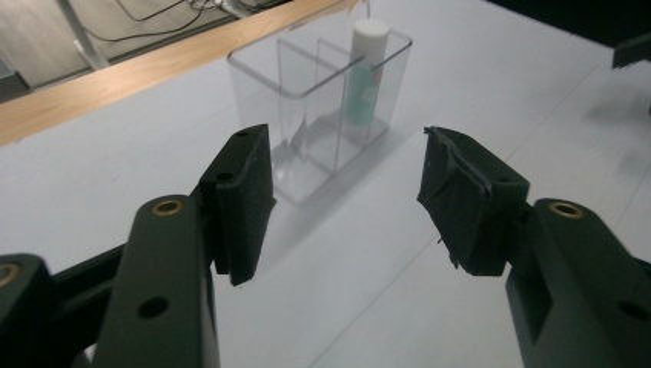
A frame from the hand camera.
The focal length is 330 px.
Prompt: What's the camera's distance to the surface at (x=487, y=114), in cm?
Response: 33.8

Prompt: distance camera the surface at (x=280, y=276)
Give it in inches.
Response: 8.6

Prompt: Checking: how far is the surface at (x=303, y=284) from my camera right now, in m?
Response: 0.217

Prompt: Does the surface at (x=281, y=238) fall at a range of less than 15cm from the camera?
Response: No.

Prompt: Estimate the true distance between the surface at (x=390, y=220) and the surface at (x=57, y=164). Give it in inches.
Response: 10.7

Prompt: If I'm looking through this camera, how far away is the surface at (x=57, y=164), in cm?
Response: 26.9

